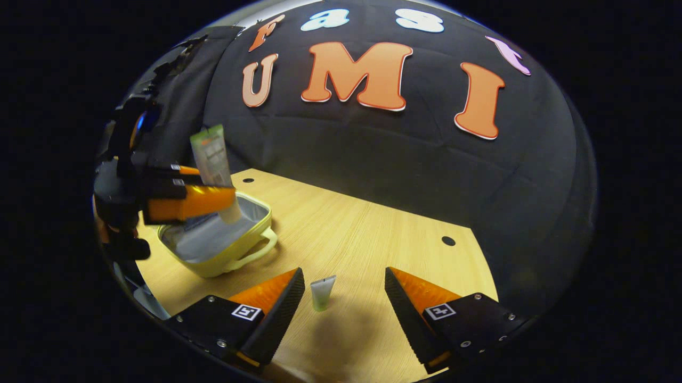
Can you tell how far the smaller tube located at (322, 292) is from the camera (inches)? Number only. 8.8
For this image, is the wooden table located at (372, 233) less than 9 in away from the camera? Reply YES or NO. NO
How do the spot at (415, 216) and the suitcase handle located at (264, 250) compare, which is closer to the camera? suitcase handle located at (264, 250)
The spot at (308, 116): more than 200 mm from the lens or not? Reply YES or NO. YES
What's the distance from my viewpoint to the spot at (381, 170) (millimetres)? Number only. 579
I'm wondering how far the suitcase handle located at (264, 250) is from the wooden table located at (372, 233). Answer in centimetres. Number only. 31.0
